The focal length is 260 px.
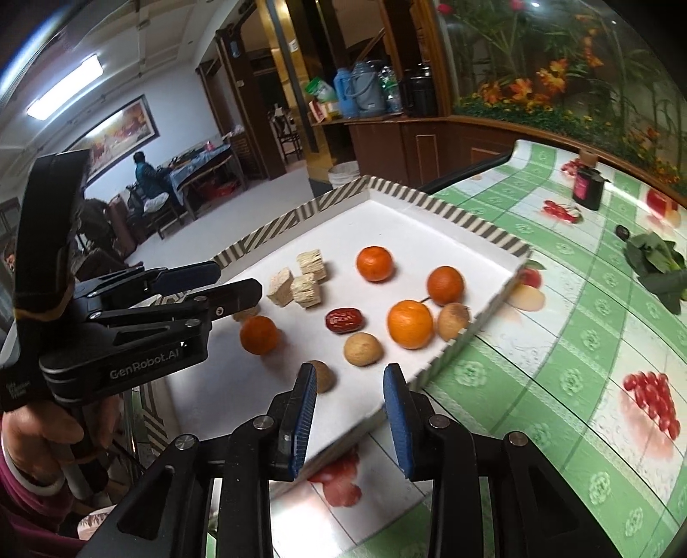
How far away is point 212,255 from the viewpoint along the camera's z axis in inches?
82.02

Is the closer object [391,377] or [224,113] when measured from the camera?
[391,377]

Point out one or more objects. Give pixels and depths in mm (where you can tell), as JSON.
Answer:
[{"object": "tan fruit", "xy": [322, 376]}, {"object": "green checked cloth", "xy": [537, 386], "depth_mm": 140}, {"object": "red date", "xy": [345, 320], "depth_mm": 196}, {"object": "dark jar", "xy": [588, 189]}]

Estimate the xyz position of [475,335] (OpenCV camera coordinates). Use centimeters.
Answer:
(9.6, 2.2, 17.9)

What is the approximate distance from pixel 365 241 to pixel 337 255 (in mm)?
35

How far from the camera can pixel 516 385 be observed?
0.147 metres

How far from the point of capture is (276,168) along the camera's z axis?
329.7 cm

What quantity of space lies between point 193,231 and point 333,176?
79.57 inches

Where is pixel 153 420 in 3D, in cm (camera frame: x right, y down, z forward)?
(-14.3, 8.5, 14.5)

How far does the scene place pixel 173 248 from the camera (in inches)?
100.01

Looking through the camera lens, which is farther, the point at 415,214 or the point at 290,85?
the point at 290,85

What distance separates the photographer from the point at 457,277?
185 millimetres

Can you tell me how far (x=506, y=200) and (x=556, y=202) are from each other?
9.3 cm

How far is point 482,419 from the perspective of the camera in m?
0.138

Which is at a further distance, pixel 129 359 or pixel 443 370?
pixel 443 370

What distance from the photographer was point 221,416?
0.173 metres

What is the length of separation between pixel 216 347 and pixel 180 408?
0.066 meters

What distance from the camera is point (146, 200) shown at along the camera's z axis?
107.21 inches
